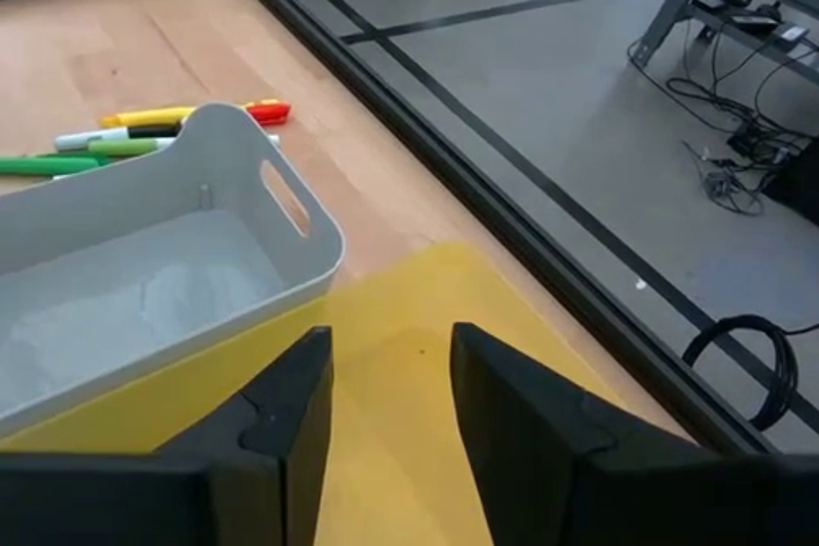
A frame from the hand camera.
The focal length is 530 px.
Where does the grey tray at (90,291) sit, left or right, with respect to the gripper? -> Left
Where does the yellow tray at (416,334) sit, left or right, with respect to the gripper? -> Right
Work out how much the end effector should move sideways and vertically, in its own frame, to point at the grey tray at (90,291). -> Left 6.0 in; down 2.8 in
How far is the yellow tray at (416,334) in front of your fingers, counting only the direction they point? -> Roughly 7.1 in
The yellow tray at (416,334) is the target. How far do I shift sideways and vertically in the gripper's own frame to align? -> Right 1.4 in; down 3.8 in
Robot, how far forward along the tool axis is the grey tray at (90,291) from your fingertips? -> Roughly 7.1 in
